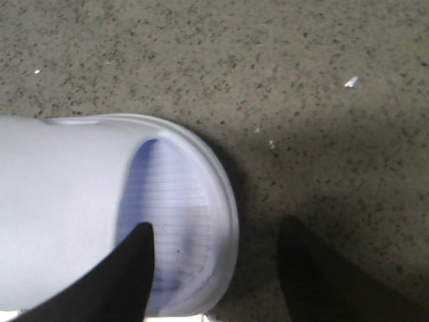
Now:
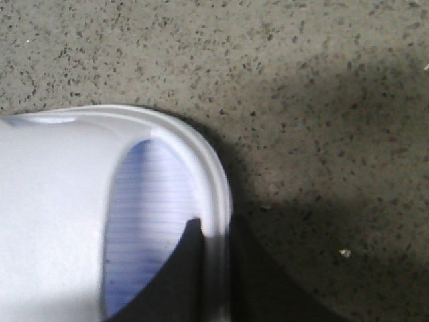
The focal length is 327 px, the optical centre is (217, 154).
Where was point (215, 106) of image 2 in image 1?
[193, 118]
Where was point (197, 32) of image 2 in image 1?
[178, 62]
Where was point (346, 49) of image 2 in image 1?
[290, 73]
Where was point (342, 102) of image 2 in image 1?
[289, 111]
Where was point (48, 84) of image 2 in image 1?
[53, 105]
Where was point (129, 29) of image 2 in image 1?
[123, 61]
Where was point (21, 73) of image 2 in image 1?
[30, 97]
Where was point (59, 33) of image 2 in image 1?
[64, 65]
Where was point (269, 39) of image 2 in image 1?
[233, 67]
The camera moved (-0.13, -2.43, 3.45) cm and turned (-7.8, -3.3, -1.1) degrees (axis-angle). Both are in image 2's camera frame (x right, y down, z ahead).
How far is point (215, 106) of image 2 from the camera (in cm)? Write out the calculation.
In image 1: (193, 118)
Lens distortion: small
Corrected for the turn = (193, 118) rotated by (7.8, 3.3, 1.1) degrees = (213, 72)
Disparity in y = 72 - 106 = -34 px
Pixels from centre = 72 - 154 = -82 px
Depth = (focal length * move down - pixels from centre * move ahead) / disparity = (327 * (-2.43) - (-82) * 3.45) / (-34) = (-794.61 - (-282.9)) / (-34) = -511.71 / (-34) = 15.1 cm
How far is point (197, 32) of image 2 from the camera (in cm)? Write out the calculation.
In image 1: (178, 62)
Lens distortion: small
Corrected for the turn = (178, 62) rotated by (7.8, 3.3, 1.1) degrees = (198, 12)
Disparity in y = 12 - 32 = -20 px
Pixels from centre = 12 - 154 = -142 px
Depth = (focal length * move down - pixels from centre * move ahead) / disparity = (327 * (-2.43) - (-142) * 3.45) / (-20) = (-794.61 - (-489.9)) / (-20) = -304.71 / (-20) = 15.2 cm
